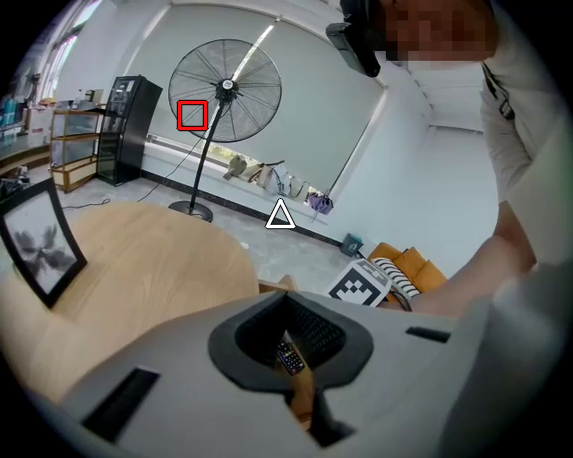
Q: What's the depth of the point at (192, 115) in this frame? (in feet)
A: 2.2 feet.
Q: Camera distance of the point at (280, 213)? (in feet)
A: 5.7 feet.
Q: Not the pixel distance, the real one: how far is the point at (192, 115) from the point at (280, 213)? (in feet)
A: 4.4 feet.
